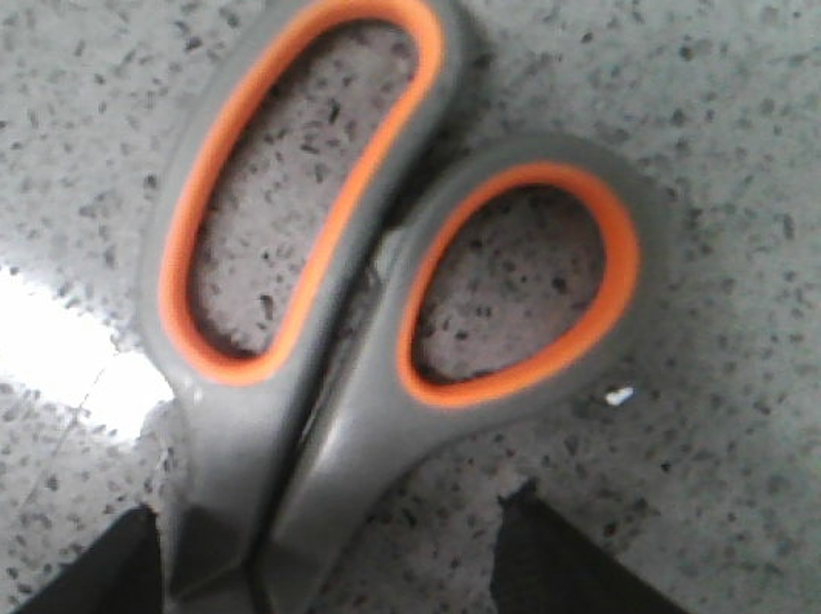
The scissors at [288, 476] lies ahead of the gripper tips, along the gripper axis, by 10mm.
